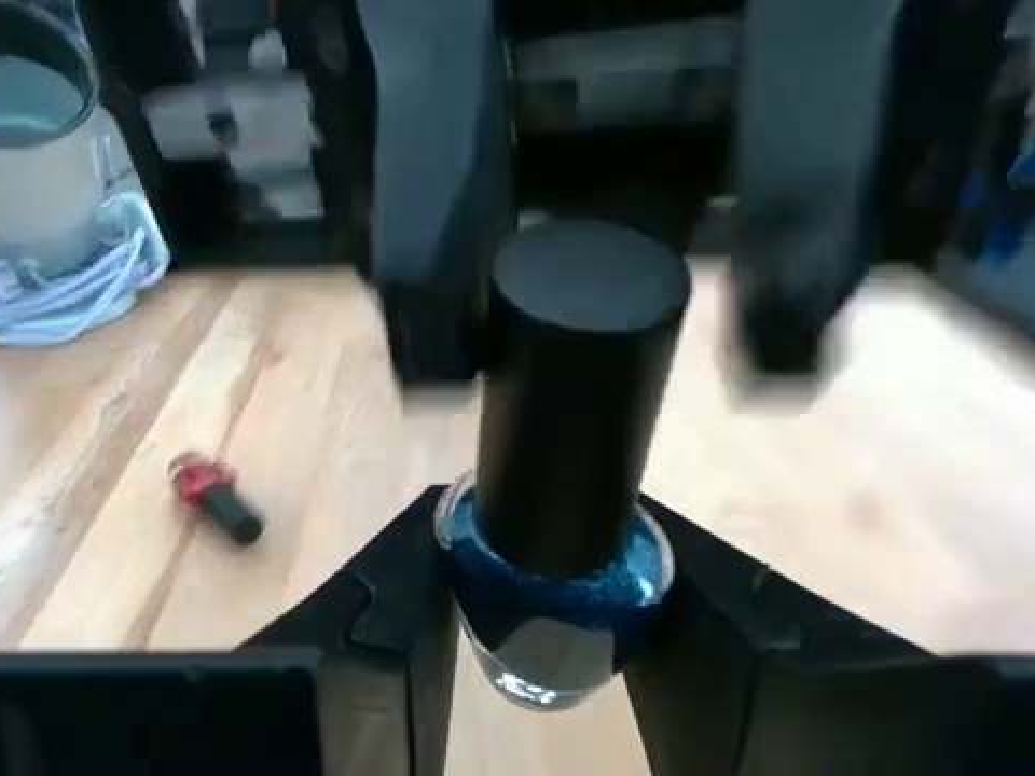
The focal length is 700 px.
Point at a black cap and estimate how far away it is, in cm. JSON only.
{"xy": [591, 281], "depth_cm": 6.4}
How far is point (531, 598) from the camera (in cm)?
7.7
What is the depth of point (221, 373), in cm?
41.7
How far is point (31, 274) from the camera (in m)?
0.458
